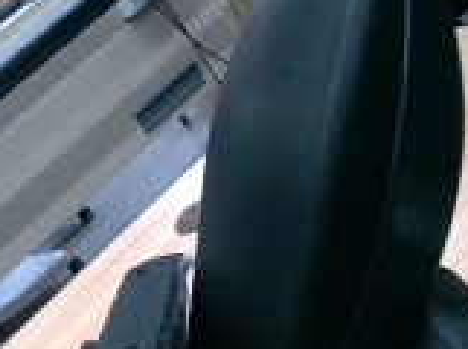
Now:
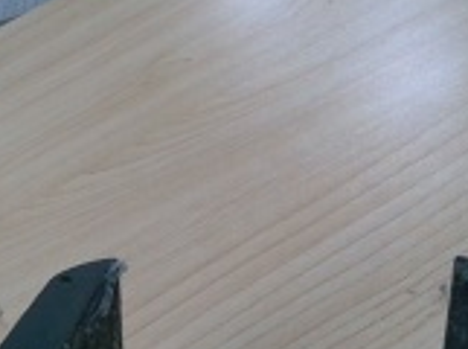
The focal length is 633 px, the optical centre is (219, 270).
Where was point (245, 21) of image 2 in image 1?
out of view
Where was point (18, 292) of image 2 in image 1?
out of view
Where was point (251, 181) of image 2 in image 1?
out of view
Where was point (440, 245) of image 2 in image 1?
out of view
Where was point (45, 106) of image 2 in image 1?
out of view
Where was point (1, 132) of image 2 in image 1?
out of view
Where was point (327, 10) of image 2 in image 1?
out of view
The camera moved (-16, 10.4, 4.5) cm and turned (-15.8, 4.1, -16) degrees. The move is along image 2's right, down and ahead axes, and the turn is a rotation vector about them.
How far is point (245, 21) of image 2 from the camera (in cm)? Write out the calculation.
Same point in image 1: out of view, so can't triangulate
Estimated depth ≈ 37.6 cm
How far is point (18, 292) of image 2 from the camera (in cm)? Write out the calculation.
Same point in image 1: out of view, so can't triangulate
Estimated depth ≈ 28.5 cm
